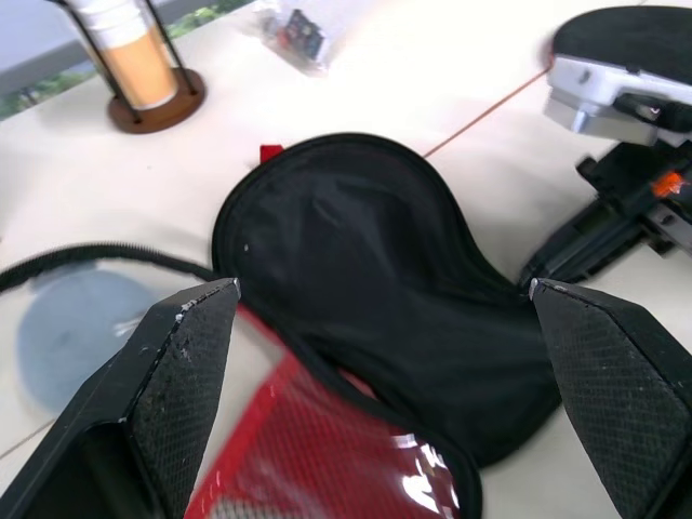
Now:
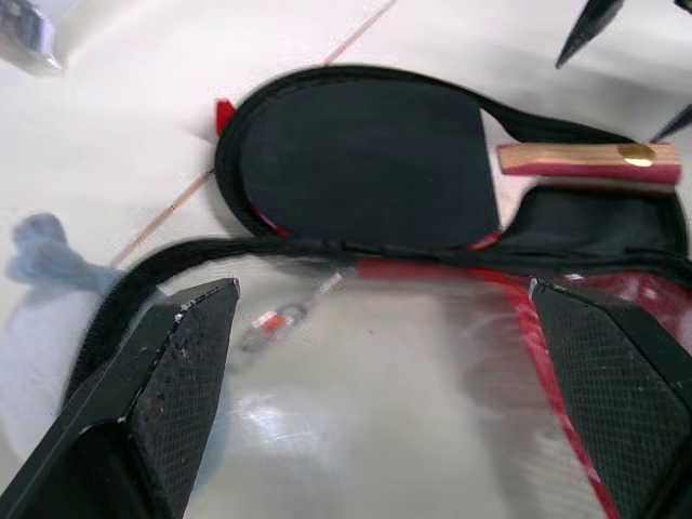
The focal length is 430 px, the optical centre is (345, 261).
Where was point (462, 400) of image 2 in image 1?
hidden
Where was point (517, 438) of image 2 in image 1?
hidden
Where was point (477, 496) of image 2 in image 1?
hidden
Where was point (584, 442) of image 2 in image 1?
on the gripper
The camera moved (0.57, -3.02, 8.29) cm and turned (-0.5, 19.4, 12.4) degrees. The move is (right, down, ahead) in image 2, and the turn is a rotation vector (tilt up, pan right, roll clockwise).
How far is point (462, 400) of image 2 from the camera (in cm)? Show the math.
Same point in image 1: hidden, so can't triangulate
Depth ≈ 18.1 cm
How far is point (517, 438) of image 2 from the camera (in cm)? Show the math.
Same point in image 1: hidden, so can't triangulate
Depth ≈ 17.3 cm
